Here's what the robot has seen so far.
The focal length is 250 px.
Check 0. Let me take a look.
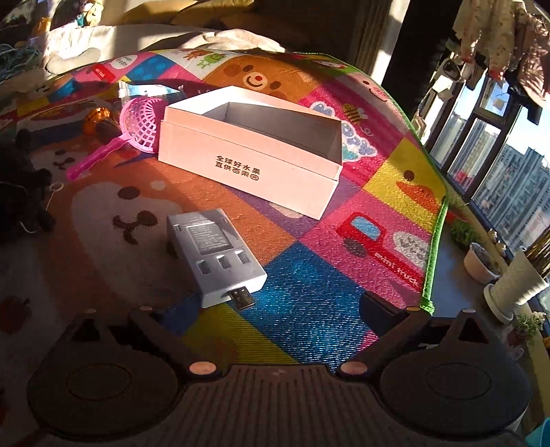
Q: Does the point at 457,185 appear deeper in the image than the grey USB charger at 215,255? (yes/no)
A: Yes.
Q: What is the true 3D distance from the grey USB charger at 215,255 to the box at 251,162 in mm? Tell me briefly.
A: Roughly 121 mm in a straight line.
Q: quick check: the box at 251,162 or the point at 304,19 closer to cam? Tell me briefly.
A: the box at 251,162
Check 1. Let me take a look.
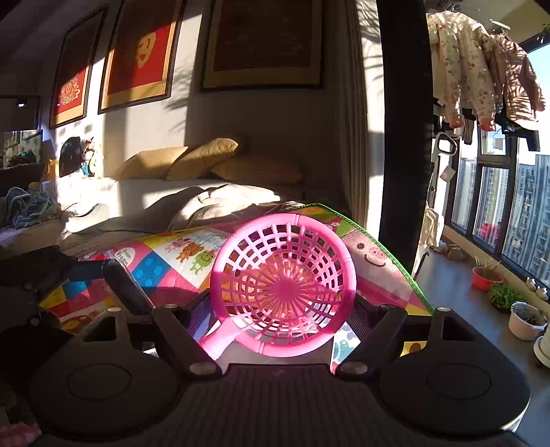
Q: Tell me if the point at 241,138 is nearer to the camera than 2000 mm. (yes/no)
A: Yes.
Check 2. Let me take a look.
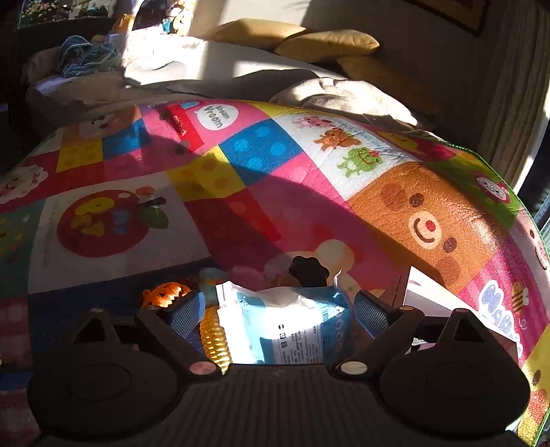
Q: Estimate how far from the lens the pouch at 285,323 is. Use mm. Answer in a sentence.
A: The camera is 158 mm from the pouch at 285,323.
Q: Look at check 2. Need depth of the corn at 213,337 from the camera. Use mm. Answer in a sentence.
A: It's 169 mm away.
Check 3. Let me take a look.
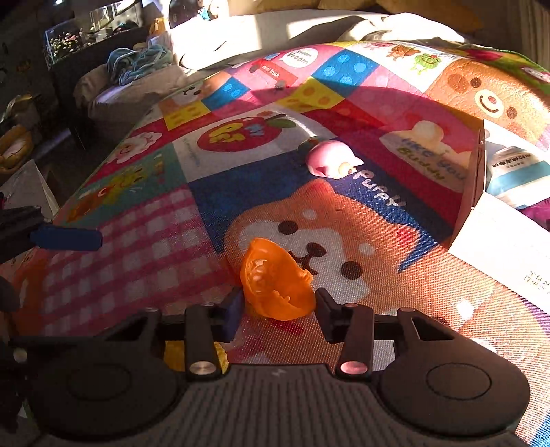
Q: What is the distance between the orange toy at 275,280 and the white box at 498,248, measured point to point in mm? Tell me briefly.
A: approx 172 mm
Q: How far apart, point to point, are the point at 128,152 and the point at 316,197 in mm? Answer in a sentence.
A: It comes to 411 mm.
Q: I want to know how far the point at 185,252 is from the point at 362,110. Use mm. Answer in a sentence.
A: The distance is about 349 mm.
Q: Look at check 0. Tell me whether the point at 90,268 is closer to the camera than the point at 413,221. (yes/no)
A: Yes.
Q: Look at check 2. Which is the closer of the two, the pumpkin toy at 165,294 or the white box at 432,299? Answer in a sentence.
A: The pumpkin toy is closest.
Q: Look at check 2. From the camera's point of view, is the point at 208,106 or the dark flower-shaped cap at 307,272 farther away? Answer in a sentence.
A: The point at 208,106 is more distant.
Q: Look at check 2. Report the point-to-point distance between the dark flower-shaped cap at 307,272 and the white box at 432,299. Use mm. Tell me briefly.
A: About 147 mm, straight-line.
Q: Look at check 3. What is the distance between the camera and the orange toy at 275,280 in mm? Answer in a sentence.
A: It's roughly 137 mm from the lens.
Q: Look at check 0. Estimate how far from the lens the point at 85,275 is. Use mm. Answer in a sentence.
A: Its depth is about 139 mm.
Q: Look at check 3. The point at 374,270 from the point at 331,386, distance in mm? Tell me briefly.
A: About 146 mm, straight-line.
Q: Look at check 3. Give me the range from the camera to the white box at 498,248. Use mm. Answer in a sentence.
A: I'd say 143 mm.
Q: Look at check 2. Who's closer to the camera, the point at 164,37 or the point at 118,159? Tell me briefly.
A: the point at 118,159
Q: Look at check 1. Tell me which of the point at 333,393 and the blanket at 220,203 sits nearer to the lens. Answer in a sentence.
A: It's the point at 333,393.
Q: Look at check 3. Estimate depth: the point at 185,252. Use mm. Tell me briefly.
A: Around 202 mm.
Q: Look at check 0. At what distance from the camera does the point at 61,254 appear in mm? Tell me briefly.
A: Roughly 140 mm from the viewpoint.
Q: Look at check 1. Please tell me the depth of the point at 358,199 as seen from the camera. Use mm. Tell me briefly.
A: Somewhere near 839 mm.
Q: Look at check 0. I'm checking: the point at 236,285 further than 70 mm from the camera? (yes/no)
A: Yes.
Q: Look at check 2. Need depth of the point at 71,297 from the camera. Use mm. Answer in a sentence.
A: I'd estimate 166 mm.
